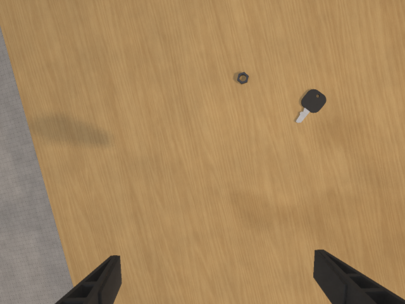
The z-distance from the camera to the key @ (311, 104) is 32.7 cm.
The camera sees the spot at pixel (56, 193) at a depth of 40.3 cm.
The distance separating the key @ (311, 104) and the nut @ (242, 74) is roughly 9.2 cm.
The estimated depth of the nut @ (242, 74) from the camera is 33.4 cm.
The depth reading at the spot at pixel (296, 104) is 33.4 cm.
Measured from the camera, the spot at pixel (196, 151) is 36.1 cm away.
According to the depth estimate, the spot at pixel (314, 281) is 35.4 cm from the camera.
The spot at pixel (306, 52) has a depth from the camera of 32.5 cm.
